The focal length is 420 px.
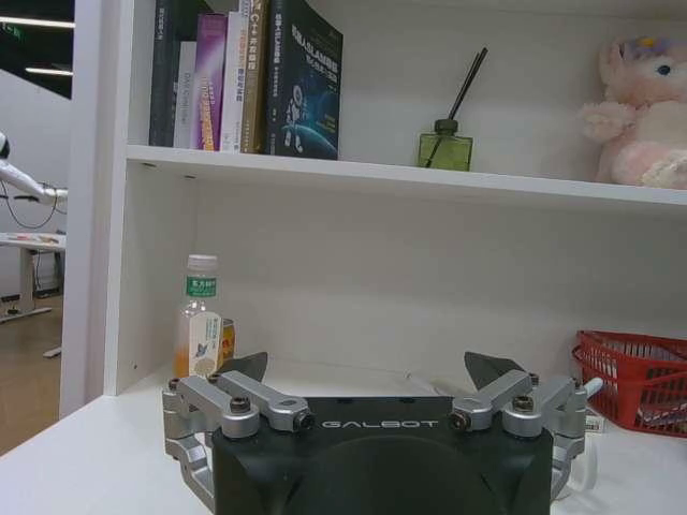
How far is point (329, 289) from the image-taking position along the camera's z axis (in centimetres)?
78.1

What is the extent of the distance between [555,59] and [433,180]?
41.1 cm

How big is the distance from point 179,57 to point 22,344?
3148 mm

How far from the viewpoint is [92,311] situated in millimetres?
817

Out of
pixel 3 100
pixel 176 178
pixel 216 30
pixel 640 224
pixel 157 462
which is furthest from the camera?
pixel 3 100

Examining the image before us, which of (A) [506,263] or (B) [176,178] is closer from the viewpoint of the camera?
(B) [176,178]

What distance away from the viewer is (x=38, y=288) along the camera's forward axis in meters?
4.290

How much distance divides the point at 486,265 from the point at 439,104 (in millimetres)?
298

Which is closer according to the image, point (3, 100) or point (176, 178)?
point (176, 178)

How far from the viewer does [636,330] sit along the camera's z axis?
29.83 inches

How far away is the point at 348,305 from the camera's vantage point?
0.781 m

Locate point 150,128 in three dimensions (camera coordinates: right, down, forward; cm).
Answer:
(-27.7, -19.4, 59.5)

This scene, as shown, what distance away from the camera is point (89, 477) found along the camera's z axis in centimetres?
39.7

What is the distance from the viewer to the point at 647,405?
602 millimetres

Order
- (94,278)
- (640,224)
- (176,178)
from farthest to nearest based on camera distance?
(94,278) → (640,224) → (176,178)

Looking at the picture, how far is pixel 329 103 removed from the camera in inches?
27.91

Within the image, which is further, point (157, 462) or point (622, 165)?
point (622, 165)

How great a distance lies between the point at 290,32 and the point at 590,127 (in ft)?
1.527

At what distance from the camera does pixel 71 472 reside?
40.2cm

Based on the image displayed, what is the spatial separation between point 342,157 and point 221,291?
13.39 inches

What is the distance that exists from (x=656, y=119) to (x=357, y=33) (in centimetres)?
49.2

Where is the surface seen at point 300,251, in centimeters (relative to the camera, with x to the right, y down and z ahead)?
(-8.4, -2.4, 77.8)

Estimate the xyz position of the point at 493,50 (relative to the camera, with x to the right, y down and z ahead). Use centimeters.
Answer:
(25.5, -37.2, 73.0)
